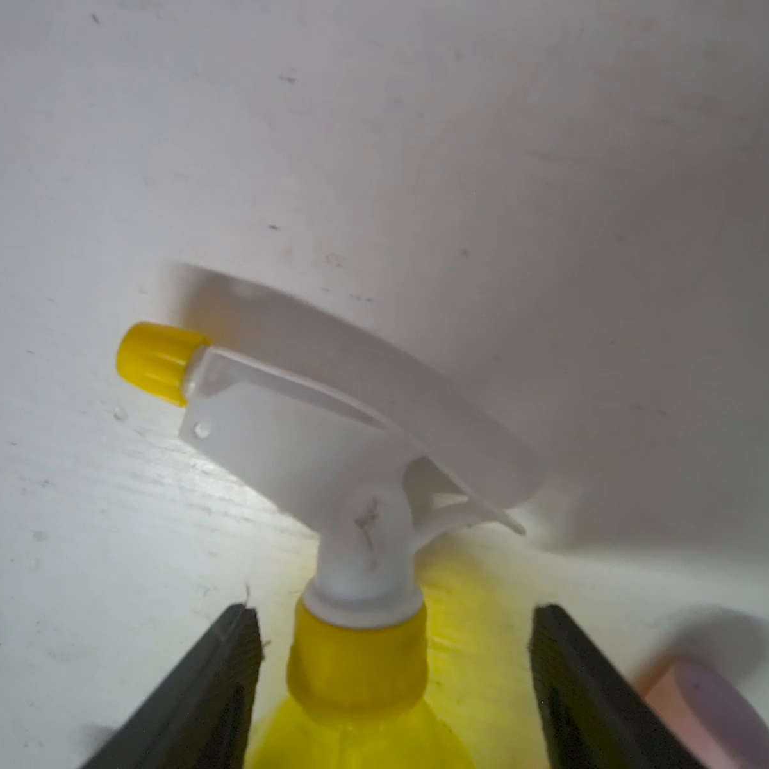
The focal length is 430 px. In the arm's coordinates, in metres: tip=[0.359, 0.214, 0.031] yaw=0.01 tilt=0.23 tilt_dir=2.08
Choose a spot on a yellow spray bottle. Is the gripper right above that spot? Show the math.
Yellow spray bottle: at (349, 674)
Where the gripper would land: (398, 626)
Offset right in the picture ≈ -0.009 m
Offset up in the picture ≈ -0.001 m
Picture right, in the arm's axes = (cos(yaw), sin(yaw)) = (cos(0.01), sin(0.01)) = (1.000, 0.010)
Picture up, in the arm's axes = (-sin(yaw), cos(yaw)) = (-0.010, 1.000)
Move = offset right · picture right + offset up · picture up = -0.009 · (1.000, 0.010) + (-0.001) · (-0.010, 1.000) = (-0.009, -0.001) m
Goal = tip + move = (0.359, 0.214) + (-0.009, -0.001) = (0.350, 0.213) m
Length of the move = √((-0.009)² + (-0.001)²) = 0.009 m
Lined up (within 0.02 m)? 0.009 < 0.02, so yes
